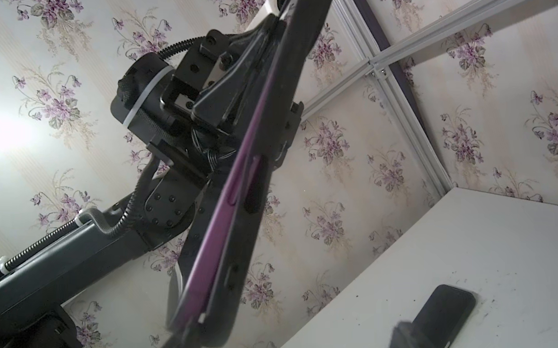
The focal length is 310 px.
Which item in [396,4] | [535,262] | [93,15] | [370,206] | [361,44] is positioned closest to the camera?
[535,262]

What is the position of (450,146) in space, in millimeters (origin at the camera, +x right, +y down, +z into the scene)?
(449, -69, 776)

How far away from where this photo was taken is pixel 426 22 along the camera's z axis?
25.54 inches

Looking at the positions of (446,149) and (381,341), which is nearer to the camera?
(381,341)

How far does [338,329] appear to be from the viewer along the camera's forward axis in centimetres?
65.4

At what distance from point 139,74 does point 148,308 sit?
0.591 meters

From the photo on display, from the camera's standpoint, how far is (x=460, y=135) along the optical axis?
73.0 cm

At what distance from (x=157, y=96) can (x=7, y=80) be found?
54.3 centimetres

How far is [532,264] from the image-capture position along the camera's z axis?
49.5 centimetres

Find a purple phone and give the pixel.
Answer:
(228,213)

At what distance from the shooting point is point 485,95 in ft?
2.027

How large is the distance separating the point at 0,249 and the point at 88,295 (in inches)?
7.25

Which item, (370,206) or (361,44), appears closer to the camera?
(361,44)

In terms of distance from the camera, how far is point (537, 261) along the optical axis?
0.494 m

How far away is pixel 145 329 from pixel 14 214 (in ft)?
1.144

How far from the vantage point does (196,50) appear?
23.5 cm

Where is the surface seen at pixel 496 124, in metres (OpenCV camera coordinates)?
(0.461, -0.100, 0.623)

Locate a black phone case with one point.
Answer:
(268, 157)

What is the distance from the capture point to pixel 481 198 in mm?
699
